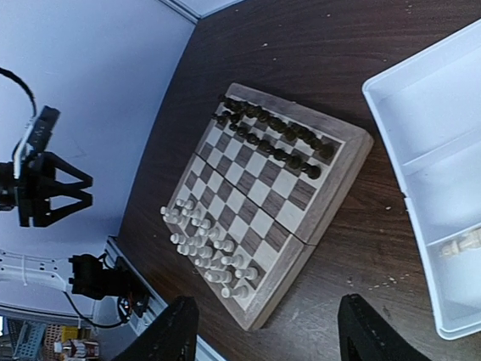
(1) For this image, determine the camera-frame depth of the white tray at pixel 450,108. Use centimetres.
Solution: around 26.4 centimetres
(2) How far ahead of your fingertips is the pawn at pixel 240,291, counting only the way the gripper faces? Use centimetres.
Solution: around 17.5 centimetres
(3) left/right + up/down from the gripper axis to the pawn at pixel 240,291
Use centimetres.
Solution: 3.0 centimetres to the left / 20.0 centimetres down
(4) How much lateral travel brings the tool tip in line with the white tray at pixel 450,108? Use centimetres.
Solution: 20.1 centimetres to the right
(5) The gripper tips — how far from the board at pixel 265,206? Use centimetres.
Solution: around 27.3 centimetres
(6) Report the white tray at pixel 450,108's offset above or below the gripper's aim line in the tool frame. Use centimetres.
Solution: 3.0 centimetres up
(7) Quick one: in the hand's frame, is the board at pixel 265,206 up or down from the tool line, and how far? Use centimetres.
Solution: 11.7 centimetres down
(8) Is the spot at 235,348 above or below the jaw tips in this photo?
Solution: below
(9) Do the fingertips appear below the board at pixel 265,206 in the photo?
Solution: yes
